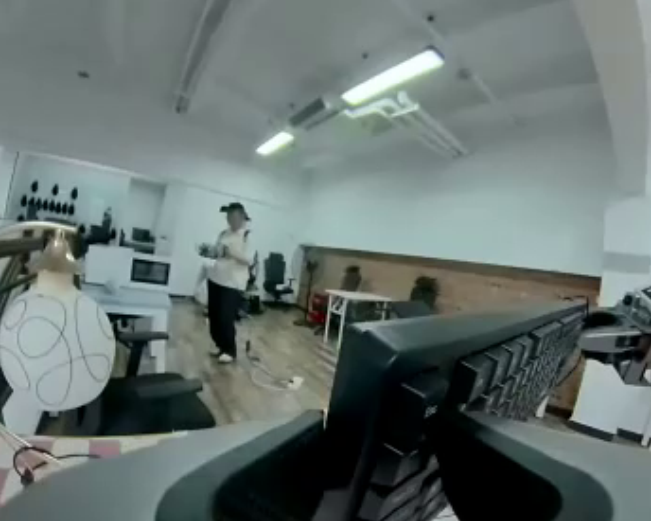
- Tell me how far into the scene the spot at pixel (x=640, y=381) sits, measured from the camera. Answer in a sentence.
- The camera is 0.25 m from the spot at pixel (x=640, y=381).
- Could you check which is nearer to the camera, the spot at pixel (x=360, y=252) or the spot at pixel (x=610, y=46)? Answer in a sentence.
- The spot at pixel (x=610, y=46) sits closer.
- need distance the spot at pixel (x=540, y=292) to the spot at pixel (x=625, y=362)
Answer in a sentence.
- I'd say 2.72 m.
- The spot at pixel (x=267, y=353) to the spot at pixel (x=640, y=381), how far? Tell me briefly.
- approx 3.46 m
- Checking: how far is the spot at pixel (x=625, y=362) from my camera right now? Tell me briefly.
- Somewhere near 0.27 m.
